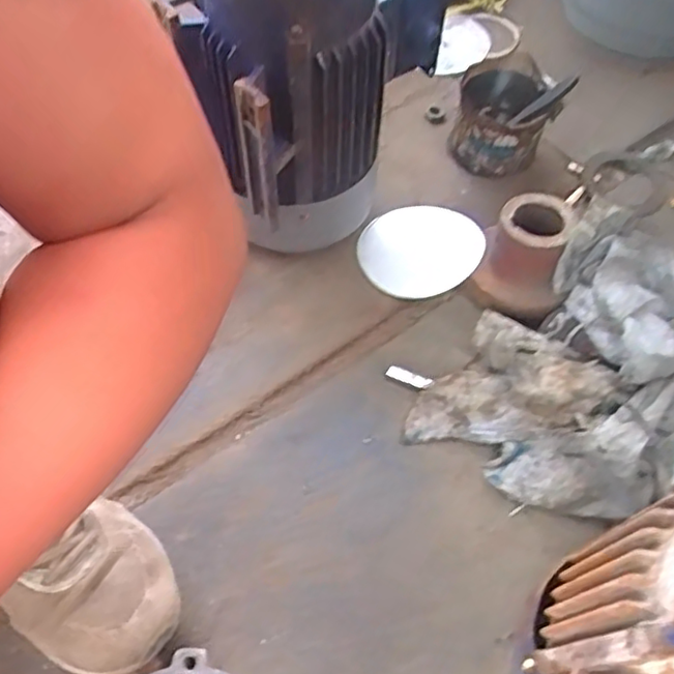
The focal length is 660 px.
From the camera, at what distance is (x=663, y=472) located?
21.82 inches

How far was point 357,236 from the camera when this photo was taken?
73.1 centimetres

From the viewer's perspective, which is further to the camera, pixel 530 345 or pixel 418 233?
pixel 418 233

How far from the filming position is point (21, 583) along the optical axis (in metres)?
0.45

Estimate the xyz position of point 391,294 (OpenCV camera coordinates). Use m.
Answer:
(0.057, -0.044, 0.696)

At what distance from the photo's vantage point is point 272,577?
548mm

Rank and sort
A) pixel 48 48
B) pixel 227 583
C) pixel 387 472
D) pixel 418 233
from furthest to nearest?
pixel 418 233 > pixel 387 472 > pixel 227 583 > pixel 48 48

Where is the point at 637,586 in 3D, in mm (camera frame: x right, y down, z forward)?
(157, 131, 346)

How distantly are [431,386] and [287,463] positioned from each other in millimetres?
153

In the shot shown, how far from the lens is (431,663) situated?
51.9 cm

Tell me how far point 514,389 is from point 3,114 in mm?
479

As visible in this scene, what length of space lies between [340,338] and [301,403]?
8.3 cm

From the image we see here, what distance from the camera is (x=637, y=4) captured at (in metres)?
0.75

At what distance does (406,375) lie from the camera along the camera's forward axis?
0.63 meters

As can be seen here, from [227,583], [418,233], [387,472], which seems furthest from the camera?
[418,233]

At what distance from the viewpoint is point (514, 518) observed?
0.59 metres

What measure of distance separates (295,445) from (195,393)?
0.11 metres

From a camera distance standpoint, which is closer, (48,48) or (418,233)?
(48,48)

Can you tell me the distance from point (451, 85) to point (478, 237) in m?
0.23

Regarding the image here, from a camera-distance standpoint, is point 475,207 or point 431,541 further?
point 475,207

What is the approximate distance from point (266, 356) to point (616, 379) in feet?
1.04

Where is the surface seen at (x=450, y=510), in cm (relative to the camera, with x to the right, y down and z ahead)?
(10.2, 15.6, 58.7)

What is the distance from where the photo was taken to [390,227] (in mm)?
722
